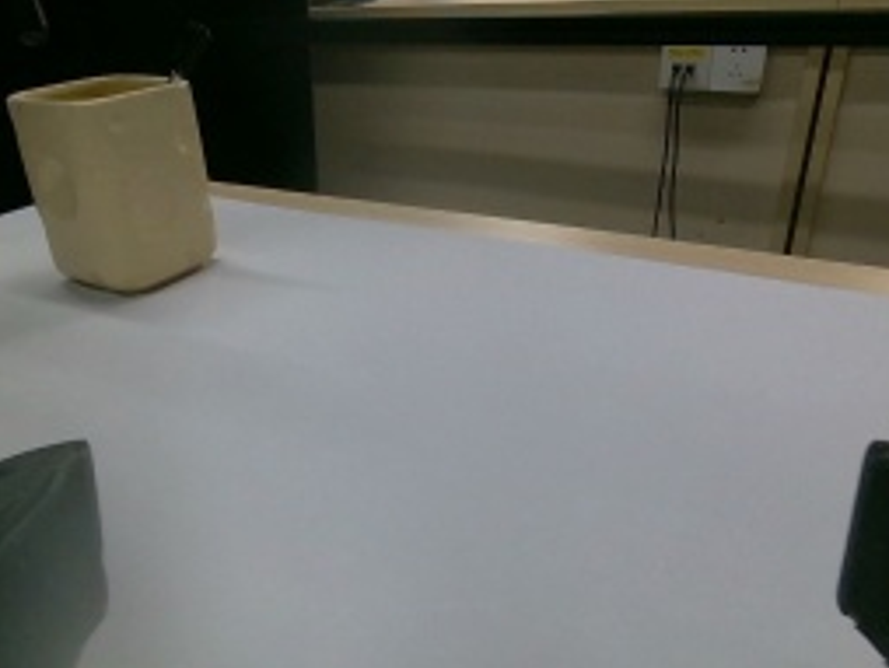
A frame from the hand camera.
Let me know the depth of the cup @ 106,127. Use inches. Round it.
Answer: Looks like 16 inches.
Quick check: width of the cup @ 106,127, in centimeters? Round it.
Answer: Around 10 centimeters, I'd say.
